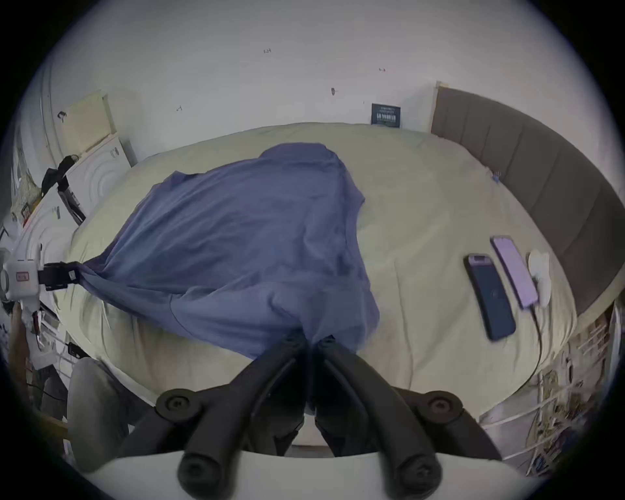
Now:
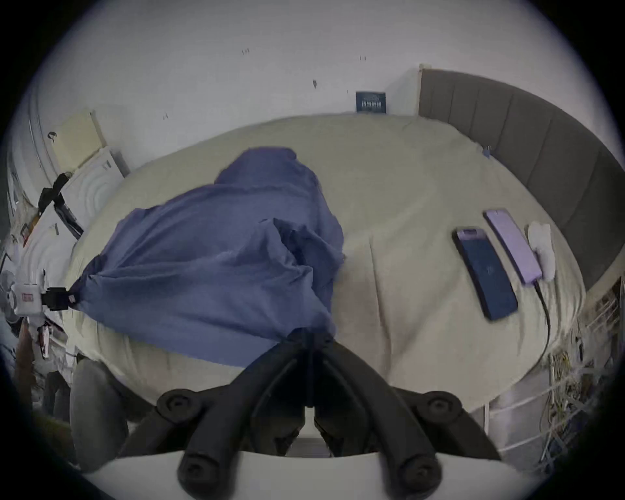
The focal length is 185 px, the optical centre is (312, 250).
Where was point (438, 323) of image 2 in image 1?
[450, 340]
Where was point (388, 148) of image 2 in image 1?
[406, 168]
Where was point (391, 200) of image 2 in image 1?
[411, 223]
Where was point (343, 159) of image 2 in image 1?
[365, 176]
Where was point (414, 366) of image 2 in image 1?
[429, 376]
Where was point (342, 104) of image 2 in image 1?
[358, 115]
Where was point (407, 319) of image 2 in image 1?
[425, 336]
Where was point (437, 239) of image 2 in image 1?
[451, 265]
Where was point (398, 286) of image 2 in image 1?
[418, 306]
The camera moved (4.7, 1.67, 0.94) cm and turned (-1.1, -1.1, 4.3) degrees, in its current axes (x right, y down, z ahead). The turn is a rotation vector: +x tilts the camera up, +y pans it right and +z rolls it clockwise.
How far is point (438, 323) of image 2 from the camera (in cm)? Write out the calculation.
Match in image 1: (450, 340)
Lens distortion: too large to triangulate
Estimated depth ≈ 16.2 cm
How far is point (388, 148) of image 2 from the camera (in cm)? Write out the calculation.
Match in image 1: (406, 168)
Lens distortion: too large to triangulate
Estimated depth ≈ 40.5 cm
